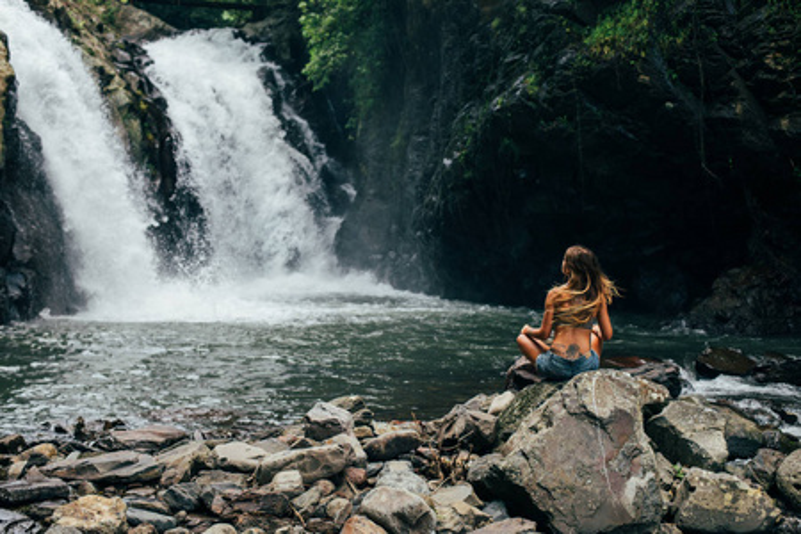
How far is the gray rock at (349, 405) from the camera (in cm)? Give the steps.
Edges: (328, 401), (364, 399)
Physical size ~ 36.3 cm
Apparent size = sqrt((364 - 328)**2 + (401 - 399)**2) = 36 px
Focal length ~ 630 px
Depth = focal length * physical size / apparent size = 630 * 36.3 / 36 = 635.2 cm
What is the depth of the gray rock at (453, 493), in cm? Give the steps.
Edges: (430, 497), (478, 498)
Physical size ~ 33.4 cm
Apparent size = sqrt((478 - 430)**2 + (498 - 497)**2) = 48 px
Depth = focal length * physical size / apparent size = 630 * 33.4 / 48 = 438.4 cm
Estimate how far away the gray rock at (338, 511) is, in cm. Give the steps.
Edges: (339, 496), (339, 525)
Physical size ~ 18.7 cm
Apparent size = 525 - 496 = 29 px
Depth = focal length * physical size / apparent size = 630 * 18.7 / 29 = 406.2 cm
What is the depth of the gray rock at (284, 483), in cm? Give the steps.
Edges: (268, 485), (304, 485)
Physical size ~ 24.4 cm
Apparent size = 304 - 268 = 36 px
Depth = focal length * physical size / apparent size = 630 * 24.4 / 36 = 427.0 cm
